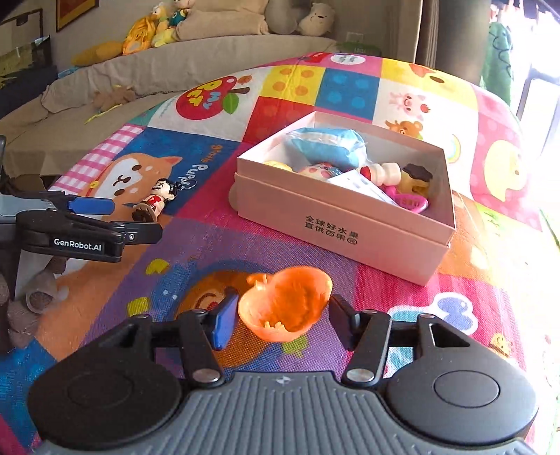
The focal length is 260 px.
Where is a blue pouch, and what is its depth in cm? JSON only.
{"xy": [325, 145], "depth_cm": 26.6}
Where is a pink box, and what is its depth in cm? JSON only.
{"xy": [335, 228], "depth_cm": 21.7}
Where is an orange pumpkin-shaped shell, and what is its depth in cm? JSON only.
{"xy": [285, 308], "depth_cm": 13.4}
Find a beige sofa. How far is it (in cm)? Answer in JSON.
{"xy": [196, 59], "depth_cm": 95.6}
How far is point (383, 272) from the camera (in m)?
0.221
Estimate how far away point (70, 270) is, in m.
0.203
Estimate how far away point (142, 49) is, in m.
1.023
